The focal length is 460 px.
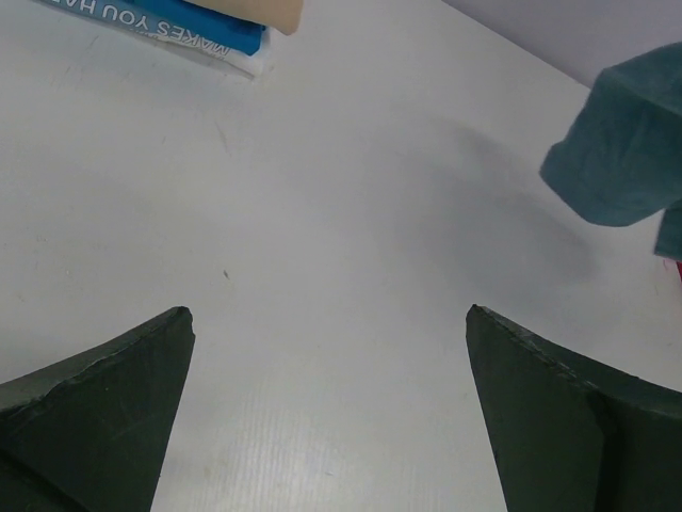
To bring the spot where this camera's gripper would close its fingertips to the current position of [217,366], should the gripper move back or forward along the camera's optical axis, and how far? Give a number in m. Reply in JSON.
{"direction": "forward", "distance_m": 0.172}

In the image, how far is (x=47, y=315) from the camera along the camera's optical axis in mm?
287

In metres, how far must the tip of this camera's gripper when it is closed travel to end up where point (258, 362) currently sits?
0.201

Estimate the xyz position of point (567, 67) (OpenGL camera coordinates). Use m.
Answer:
(0.319, 0.265, -0.651)

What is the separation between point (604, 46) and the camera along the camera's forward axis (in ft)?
2.019

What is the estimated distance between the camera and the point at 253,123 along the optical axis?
40.1 centimetres

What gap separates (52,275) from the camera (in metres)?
0.296

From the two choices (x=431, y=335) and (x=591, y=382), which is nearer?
(x=591, y=382)

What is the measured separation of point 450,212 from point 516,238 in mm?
86

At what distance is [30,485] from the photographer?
6.9cm

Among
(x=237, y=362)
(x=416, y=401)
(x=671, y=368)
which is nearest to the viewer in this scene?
(x=237, y=362)

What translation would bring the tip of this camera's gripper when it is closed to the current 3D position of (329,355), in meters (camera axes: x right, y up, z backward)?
(-0.006, -0.057, -0.209)

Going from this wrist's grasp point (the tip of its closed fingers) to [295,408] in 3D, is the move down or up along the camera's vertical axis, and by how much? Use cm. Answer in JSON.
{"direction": "down", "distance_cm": 9.0}

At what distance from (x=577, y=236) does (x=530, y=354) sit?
1.622 feet

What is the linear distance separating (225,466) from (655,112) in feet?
1.194

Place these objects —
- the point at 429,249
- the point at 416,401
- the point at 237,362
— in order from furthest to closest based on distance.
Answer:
the point at 429,249, the point at 416,401, the point at 237,362

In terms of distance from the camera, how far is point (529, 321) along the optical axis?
46.0cm

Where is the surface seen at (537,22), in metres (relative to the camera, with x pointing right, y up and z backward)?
(0.255, 0.302, -0.600)

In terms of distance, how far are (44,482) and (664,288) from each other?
0.677 meters

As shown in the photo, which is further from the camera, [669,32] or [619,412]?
[669,32]

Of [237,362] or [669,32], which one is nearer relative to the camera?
[237,362]

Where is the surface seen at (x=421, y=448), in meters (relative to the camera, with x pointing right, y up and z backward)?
(0.064, -0.152, -0.365)

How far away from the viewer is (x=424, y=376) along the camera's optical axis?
388 mm

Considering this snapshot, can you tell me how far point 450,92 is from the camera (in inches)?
20.75

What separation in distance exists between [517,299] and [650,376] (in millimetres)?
196

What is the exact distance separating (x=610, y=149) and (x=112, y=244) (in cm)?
35.8

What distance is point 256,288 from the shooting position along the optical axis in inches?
13.86
